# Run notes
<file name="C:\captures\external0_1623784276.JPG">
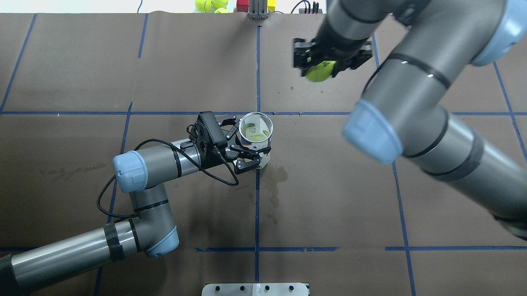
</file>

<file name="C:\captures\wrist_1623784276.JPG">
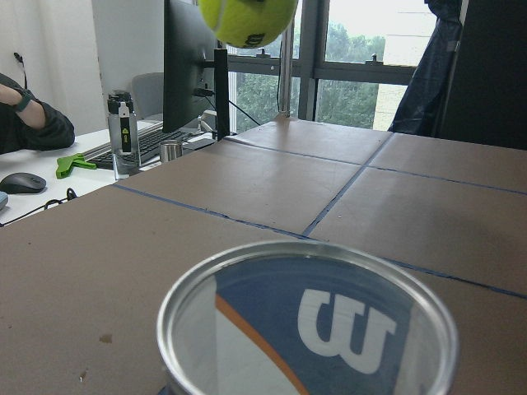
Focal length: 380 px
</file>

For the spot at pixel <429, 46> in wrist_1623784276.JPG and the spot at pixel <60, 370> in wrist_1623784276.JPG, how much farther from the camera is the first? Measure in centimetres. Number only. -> 174.3
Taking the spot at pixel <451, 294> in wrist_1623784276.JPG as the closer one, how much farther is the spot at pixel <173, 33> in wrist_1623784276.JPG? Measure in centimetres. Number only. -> 46.3
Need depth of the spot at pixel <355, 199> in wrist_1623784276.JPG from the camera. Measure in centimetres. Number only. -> 72.1
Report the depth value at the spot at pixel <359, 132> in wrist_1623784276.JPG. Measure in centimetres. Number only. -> 121.5
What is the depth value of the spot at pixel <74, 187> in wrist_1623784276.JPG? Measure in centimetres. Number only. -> 98.6
